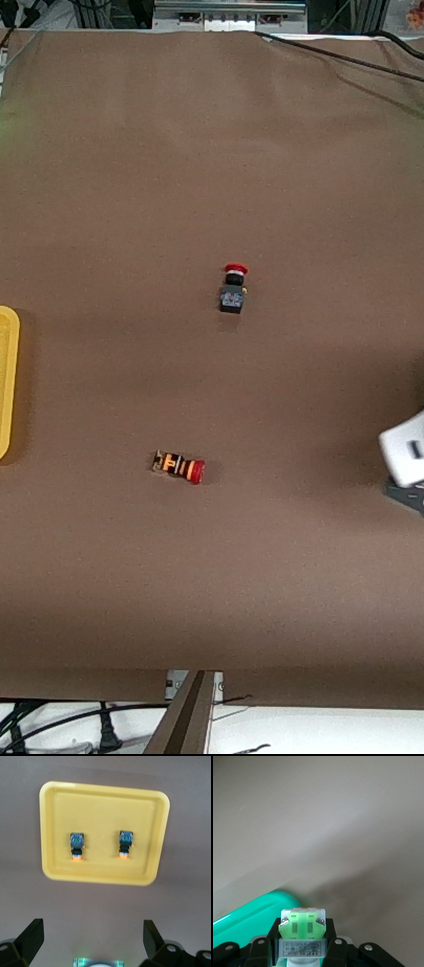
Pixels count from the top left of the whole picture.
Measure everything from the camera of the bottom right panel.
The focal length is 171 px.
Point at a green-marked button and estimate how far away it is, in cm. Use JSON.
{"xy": [303, 924], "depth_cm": 13.5}
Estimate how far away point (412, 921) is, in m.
0.247
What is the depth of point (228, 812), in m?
0.263
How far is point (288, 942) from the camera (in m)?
0.131
